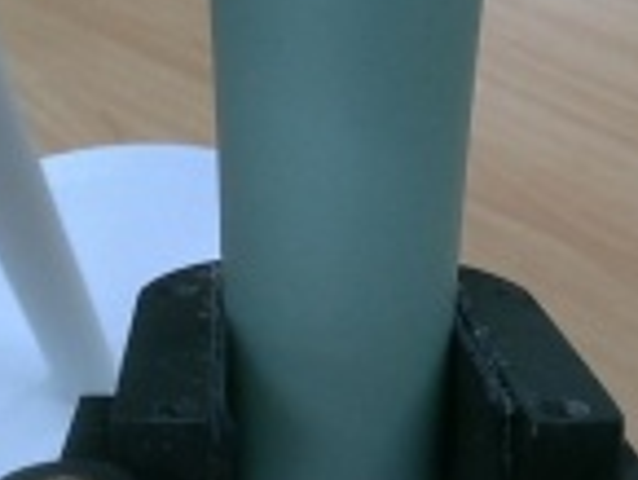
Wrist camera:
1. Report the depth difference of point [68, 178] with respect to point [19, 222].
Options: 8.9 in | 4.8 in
4.8 in
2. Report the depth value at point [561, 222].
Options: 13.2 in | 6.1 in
13.2 in
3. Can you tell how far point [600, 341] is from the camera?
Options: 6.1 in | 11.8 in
11.8 in
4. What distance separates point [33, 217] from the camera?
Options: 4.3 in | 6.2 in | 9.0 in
9.0 in
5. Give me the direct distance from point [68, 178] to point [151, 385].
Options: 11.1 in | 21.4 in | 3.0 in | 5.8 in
11.1 in
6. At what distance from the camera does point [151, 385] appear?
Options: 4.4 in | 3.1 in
3.1 in
